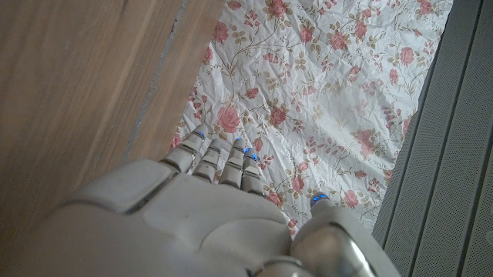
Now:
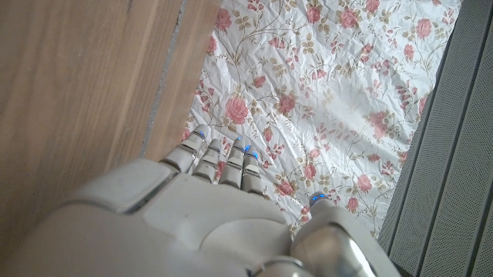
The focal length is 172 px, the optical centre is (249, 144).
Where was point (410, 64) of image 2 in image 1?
[394, 87]
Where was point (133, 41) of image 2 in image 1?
[125, 41]
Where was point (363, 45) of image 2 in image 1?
[352, 66]
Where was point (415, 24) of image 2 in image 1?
[399, 51]
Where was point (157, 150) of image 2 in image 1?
[143, 152]
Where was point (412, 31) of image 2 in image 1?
[396, 57]
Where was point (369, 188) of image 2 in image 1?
[355, 204]
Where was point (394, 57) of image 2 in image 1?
[379, 79]
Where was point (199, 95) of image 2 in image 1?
[192, 102]
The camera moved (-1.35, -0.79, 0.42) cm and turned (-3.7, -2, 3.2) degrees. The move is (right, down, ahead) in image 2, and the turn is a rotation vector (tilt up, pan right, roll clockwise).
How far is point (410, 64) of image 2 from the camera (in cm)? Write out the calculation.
Same point in image 1: (394, 87)
Lens distortion: small, but non-square pixels can throw off triangulation
Depth ≈ 62.2 cm
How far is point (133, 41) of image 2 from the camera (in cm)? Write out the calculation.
Same point in image 1: (125, 41)
Lens distortion: small, but non-square pixels can throw off triangulation
Depth ≈ 19.3 cm
